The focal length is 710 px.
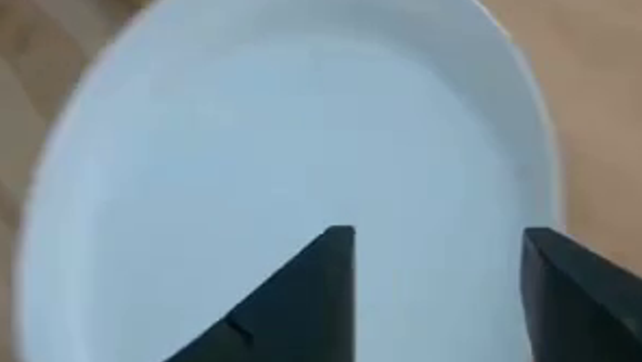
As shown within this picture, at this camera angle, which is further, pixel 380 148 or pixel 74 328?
pixel 74 328

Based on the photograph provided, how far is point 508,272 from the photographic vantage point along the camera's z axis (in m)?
0.267

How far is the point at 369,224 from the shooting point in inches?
11.94

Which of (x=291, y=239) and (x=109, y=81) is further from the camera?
(x=109, y=81)

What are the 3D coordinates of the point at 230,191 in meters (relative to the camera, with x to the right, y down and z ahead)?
(-0.042, 0.005, 0.342)

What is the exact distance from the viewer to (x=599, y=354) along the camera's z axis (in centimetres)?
7.9

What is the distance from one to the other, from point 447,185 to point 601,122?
6.7cm

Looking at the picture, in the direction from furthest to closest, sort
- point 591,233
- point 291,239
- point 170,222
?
1. point 170,222
2. point 291,239
3. point 591,233

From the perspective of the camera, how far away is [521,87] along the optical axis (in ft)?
0.863

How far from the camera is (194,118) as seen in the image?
365 mm

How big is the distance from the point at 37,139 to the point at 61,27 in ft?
0.231

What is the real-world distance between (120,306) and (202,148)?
0.281 feet

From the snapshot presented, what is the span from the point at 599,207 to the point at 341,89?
0.128 m

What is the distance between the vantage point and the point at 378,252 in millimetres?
298

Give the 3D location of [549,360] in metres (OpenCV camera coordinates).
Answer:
(0.031, 0.024, 0.094)

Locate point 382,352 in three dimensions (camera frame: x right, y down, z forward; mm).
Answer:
(25, 68, 286)

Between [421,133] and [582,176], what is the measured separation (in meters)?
0.070

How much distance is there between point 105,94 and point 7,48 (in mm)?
125

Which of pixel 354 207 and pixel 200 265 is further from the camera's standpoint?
pixel 200 265

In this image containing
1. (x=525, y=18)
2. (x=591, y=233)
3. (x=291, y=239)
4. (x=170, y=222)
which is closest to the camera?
(x=591, y=233)

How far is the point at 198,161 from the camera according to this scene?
0.356m

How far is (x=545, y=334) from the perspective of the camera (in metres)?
0.096

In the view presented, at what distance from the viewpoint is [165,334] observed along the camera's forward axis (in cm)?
33.9
